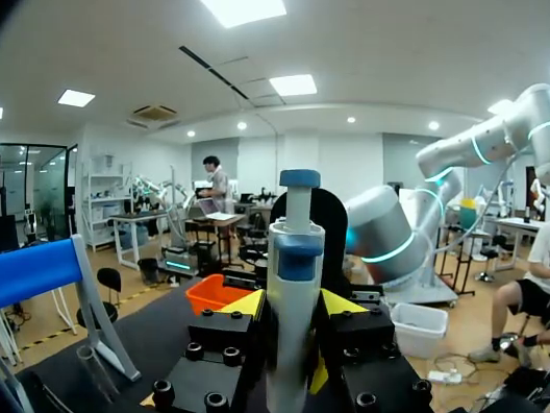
depth of the spot at pixel (299, 315):
0.1 m
deeper of the pipette @ (293, 293) and the spot at pixel (404, 110):
The spot at pixel (404, 110)
more distant of the spot at pixel (251, 205) / the spot at pixel (283, 339):
The spot at pixel (251, 205)
measured depth of the spot at pixel (179, 118):
4.1 m
viewer distance to the spot at pixel (202, 103):
3.5 m
